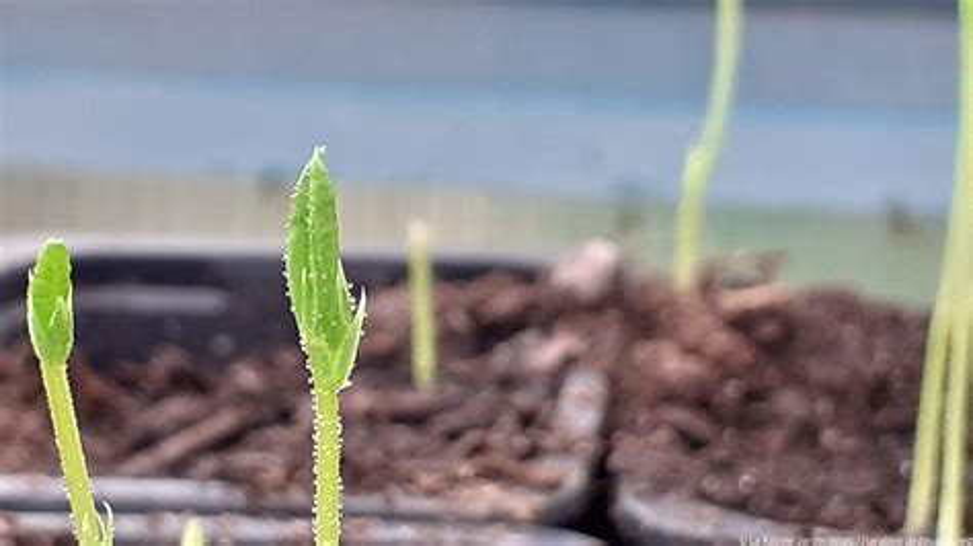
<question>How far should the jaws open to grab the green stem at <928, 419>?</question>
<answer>0.2 centimetres</answer>
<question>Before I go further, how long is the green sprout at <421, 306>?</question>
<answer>1.8 centimetres</answer>
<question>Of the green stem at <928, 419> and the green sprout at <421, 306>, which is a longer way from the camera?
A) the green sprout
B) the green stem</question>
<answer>A</answer>
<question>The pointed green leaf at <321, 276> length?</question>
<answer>1.6 centimetres</answer>
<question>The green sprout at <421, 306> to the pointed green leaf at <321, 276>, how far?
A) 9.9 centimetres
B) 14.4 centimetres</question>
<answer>A</answer>
